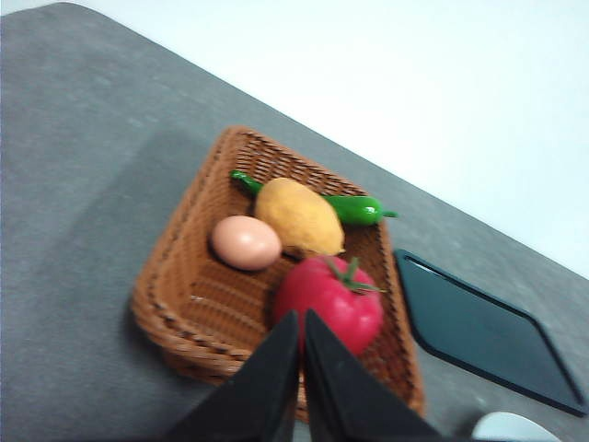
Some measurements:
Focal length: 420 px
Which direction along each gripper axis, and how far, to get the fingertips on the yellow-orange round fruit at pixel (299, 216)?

left by 0.3 cm, down by 5.4 cm, forward by 24.1 cm

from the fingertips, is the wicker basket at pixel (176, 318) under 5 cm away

no

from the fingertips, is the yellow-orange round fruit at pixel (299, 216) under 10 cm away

no

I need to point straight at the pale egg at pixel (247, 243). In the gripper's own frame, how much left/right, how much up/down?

left by 4.4 cm, down by 6.2 cm

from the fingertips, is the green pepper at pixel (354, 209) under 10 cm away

no

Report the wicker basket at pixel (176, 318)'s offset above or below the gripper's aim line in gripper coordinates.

down by 5.2 cm

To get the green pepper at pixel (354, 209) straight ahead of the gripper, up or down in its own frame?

down

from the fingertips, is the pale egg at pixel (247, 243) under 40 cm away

yes

